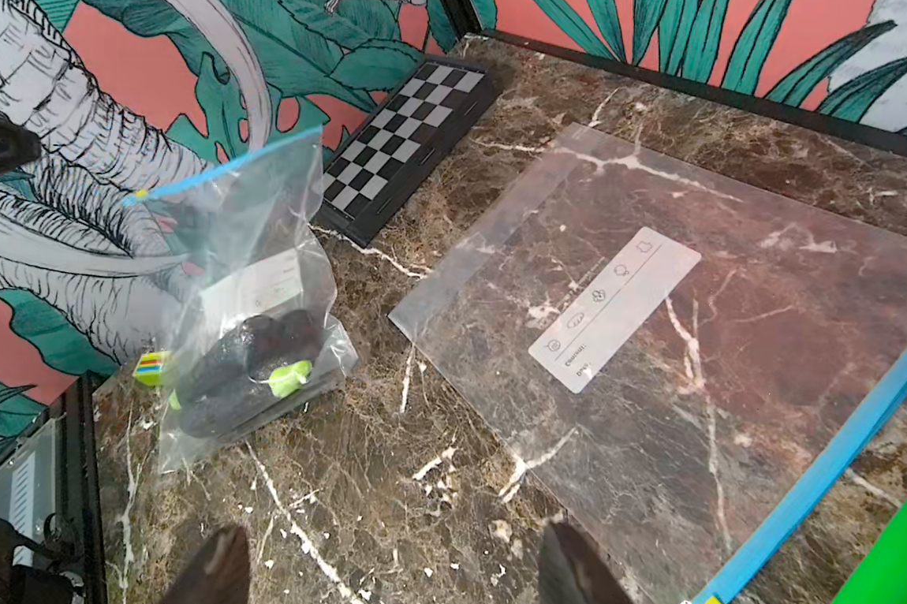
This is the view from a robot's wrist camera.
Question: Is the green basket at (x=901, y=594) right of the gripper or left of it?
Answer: right

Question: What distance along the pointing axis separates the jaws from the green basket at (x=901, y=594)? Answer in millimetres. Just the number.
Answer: 60

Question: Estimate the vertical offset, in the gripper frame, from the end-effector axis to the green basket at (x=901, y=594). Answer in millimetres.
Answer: down 106

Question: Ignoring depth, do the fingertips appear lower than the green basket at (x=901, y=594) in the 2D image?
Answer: no

